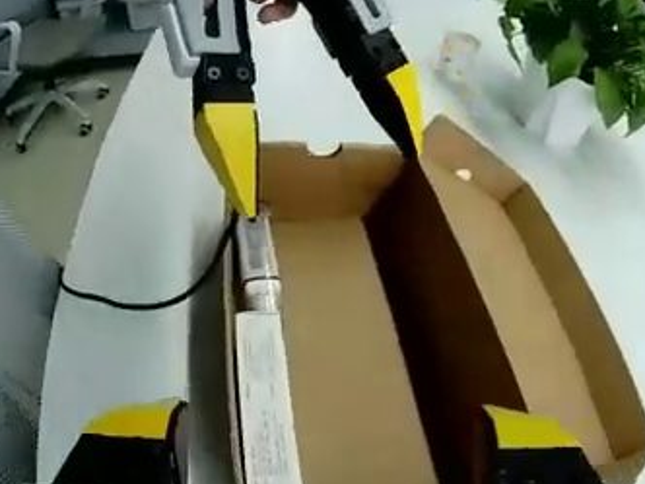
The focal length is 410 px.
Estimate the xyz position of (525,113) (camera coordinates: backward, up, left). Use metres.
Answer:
(-0.588, 0.206, -0.331)

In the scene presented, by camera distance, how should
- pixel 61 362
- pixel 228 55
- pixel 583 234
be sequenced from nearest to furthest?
pixel 228 55 < pixel 61 362 < pixel 583 234

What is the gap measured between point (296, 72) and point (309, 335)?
43.7 centimetres

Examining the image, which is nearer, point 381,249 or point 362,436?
point 362,436

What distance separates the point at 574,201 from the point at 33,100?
2132 mm

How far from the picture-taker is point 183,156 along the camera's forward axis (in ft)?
1.395

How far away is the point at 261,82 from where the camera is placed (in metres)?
0.555

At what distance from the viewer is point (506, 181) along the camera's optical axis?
0.398m

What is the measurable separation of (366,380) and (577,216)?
37.5 cm

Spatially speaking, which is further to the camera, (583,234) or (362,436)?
(583,234)

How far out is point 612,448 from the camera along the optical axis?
24.6 cm

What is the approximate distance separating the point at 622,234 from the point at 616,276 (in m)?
0.100

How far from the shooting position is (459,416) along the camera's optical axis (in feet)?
0.816

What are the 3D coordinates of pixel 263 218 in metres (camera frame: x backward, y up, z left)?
(-0.341, 0.019, 0.049)

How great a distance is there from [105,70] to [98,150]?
77.1cm

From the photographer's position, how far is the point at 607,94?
1.384 feet

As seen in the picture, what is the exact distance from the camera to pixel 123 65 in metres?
2.061

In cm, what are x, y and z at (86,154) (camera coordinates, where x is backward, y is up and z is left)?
(-153.5, 36.4, 102.2)

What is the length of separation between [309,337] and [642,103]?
566mm

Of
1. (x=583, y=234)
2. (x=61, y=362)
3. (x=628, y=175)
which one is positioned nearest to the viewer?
(x=61, y=362)

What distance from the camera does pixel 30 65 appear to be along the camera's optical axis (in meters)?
1.192

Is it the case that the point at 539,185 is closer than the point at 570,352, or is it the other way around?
the point at 570,352

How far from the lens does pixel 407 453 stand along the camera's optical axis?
255mm
